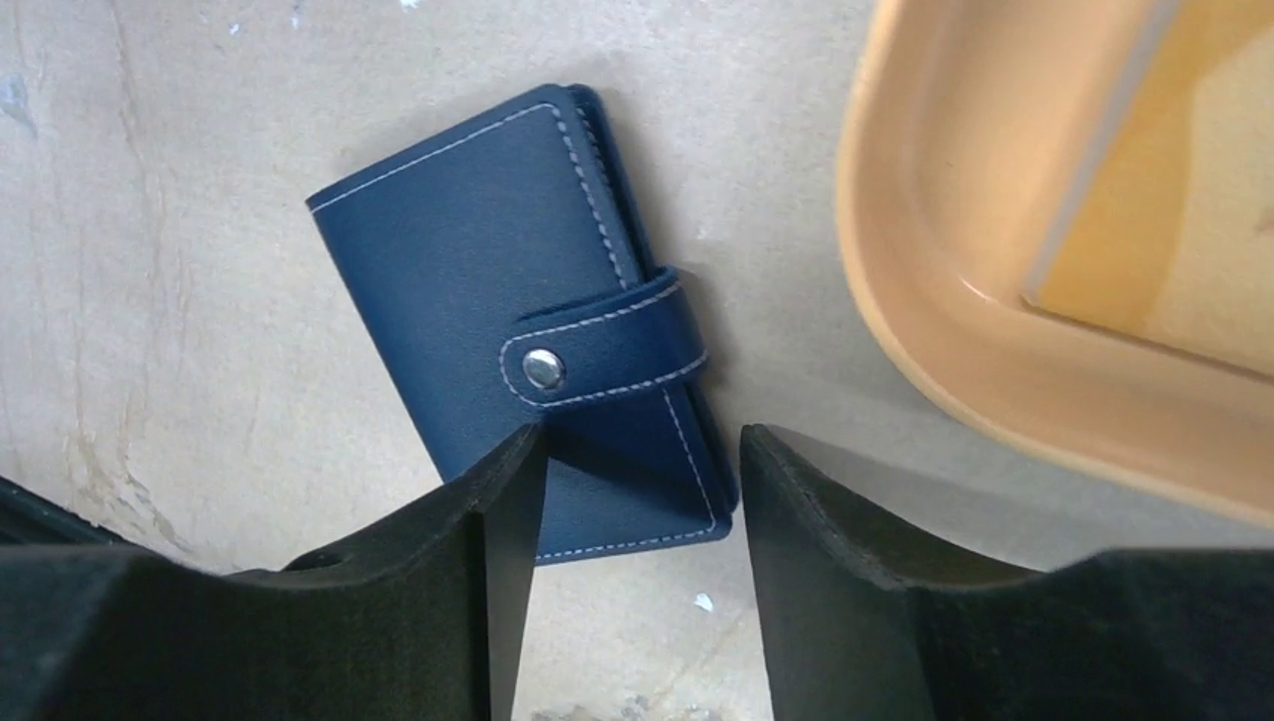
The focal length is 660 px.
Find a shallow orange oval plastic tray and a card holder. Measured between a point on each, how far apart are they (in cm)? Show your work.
Shallow orange oval plastic tray: at (993, 75), depth ≈ 10.7 cm
Card holder: at (528, 319), depth ≈ 13.9 cm
Difference across the image ≈ 9.1 cm
Depth difference = 13.9 - 10.7 = 3.2 cm
Total distance = √(difference across the image² + depth difference²) = √(9.1² + 3.2²) = 9.6 cm
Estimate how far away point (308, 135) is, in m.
0.163
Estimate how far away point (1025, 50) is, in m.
0.104
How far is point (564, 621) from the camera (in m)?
0.202
